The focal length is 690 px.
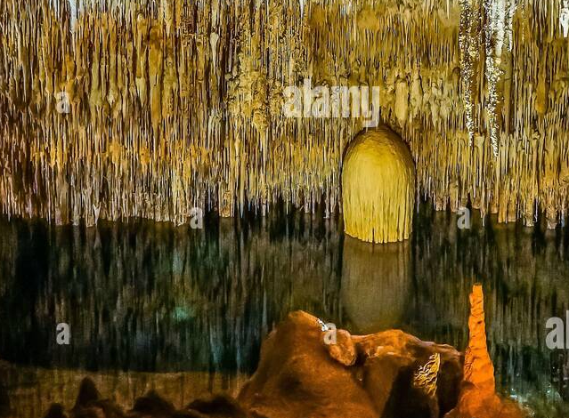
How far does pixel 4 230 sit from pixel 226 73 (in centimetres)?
272

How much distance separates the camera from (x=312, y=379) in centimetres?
514

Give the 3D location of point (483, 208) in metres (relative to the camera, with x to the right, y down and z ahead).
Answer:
(2.38, -0.01, 8.16)

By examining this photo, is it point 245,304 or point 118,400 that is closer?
point 118,400

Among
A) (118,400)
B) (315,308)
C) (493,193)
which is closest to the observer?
(118,400)

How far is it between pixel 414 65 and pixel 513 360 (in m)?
3.26

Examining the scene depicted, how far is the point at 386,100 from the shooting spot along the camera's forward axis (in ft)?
25.4

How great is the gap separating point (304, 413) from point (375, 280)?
255 centimetres

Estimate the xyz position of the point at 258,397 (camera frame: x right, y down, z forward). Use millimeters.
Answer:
(-176, 1356, 5204)

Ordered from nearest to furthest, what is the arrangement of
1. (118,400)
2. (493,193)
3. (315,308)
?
(118,400) < (315,308) < (493,193)

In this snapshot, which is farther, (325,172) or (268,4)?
(325,172)

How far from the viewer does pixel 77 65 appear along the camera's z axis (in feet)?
21.9

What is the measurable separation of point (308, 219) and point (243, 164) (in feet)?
3.40

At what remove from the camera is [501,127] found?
7626 mm

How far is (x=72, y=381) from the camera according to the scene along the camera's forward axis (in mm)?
5868

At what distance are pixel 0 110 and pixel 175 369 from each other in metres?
2.99

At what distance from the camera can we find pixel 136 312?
6.78 m

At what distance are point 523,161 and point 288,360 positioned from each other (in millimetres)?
4091

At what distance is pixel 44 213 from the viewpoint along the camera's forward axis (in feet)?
24.6

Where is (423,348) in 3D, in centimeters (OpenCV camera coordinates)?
(106, 105, 530)

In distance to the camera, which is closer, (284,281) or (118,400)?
(118,400)

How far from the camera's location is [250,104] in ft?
24.6

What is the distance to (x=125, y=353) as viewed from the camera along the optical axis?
6.32 meters
